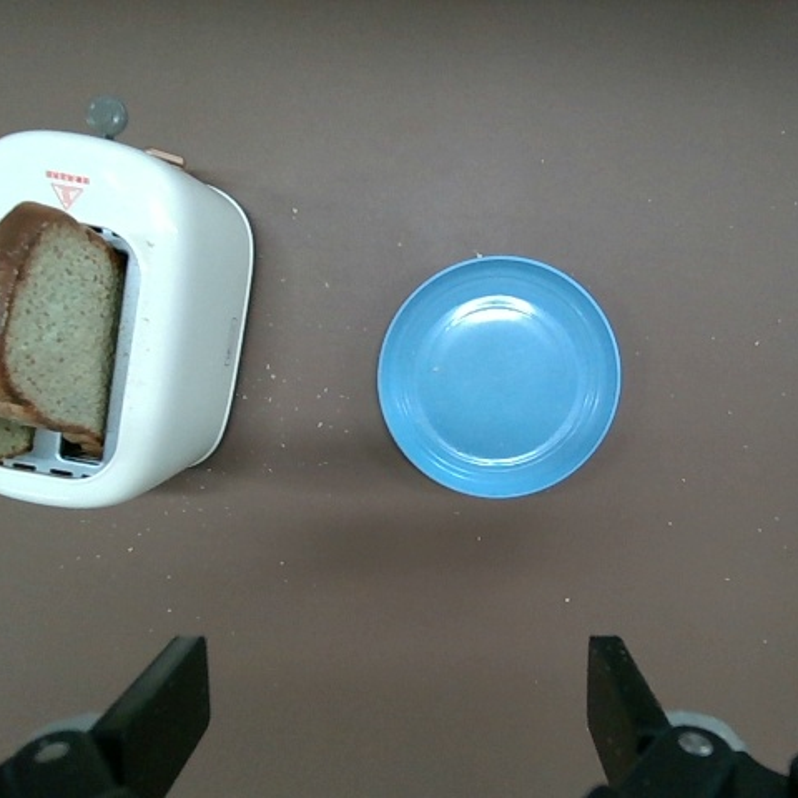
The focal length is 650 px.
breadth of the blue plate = 197 millimeters
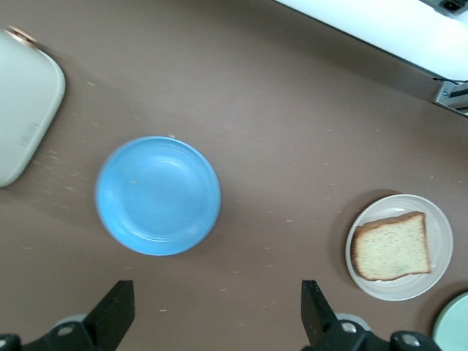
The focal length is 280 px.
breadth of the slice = 143 millimeters
